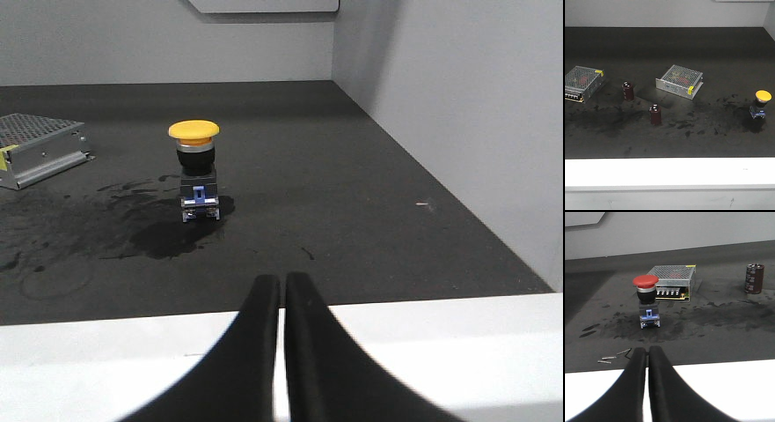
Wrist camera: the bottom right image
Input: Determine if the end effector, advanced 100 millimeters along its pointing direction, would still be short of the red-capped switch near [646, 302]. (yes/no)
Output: yes
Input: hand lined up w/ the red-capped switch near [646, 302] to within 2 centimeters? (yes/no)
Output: no
